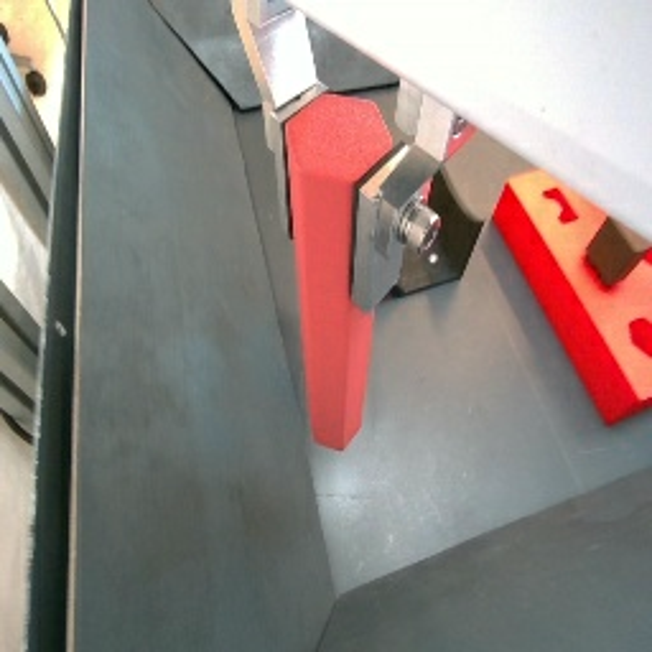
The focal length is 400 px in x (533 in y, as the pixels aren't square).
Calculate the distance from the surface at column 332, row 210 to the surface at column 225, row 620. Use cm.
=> 22.0
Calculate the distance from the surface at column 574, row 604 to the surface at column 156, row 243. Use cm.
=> 38.6
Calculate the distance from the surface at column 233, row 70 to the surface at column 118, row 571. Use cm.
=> 52.0
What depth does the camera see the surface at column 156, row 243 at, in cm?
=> 34.7
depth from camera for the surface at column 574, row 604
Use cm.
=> 27.6
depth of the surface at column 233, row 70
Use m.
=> 0.572
